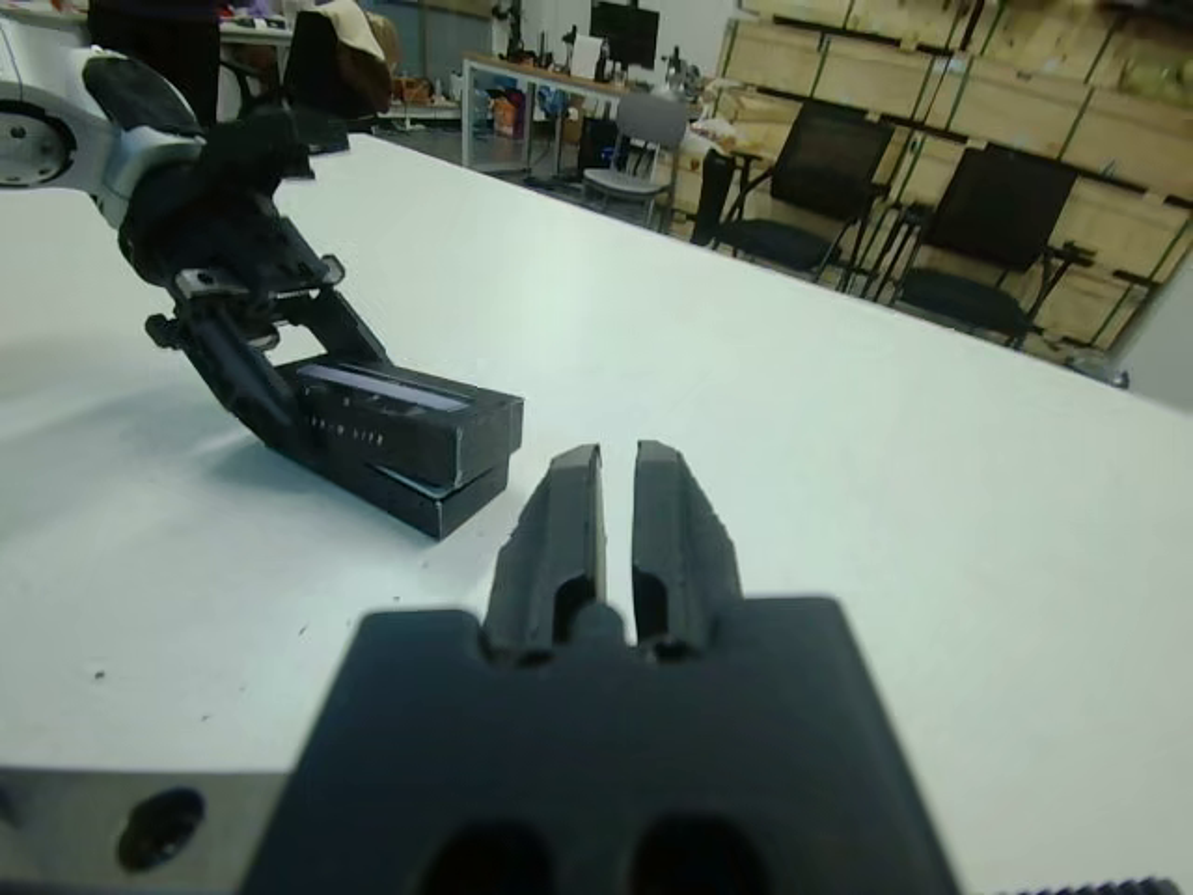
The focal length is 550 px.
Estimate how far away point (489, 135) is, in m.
4.315
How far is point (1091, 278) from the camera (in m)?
2.186
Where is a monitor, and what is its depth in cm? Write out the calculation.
Location: (627, 47)
Endpoints: (591, 27), (657, 41)
Span in the image = √((657 − 591)² + (41 − 27)²) = 67 px
True span ≈ 44.9 cm
Distance = focal length × true span / span in the image = 550 × 44.9 / 67 = 368.6 cm
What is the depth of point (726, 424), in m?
0.362
